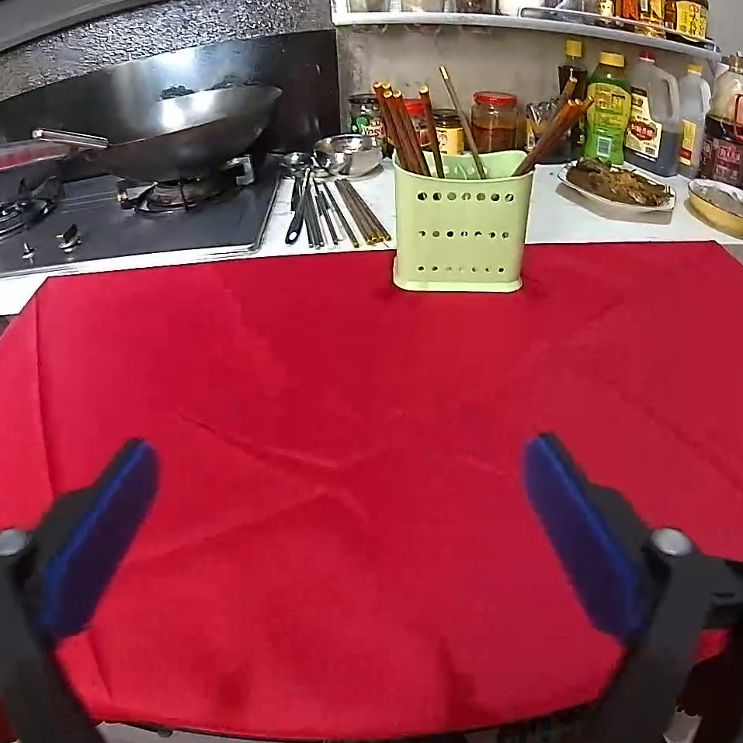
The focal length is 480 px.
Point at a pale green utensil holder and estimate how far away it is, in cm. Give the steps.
Pixel: (458, 227)
Edge pixels: (395, 222), (526, 221)
Size in pixels = sqrt((526 - 395)^2 + (222 - 221)^2) = 131 px
True size ≈ 13.4 cm
Distance = focal length * true size / size in pixels = 480 * 13.4 / 131 = 49.1 cm
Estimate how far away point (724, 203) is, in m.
0.60
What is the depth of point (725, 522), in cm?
24.1
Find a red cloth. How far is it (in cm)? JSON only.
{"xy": [341, 564], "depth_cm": 27.1}
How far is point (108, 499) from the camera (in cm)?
8.8
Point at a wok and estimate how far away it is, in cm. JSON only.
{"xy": [182, 136], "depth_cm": 58.5}
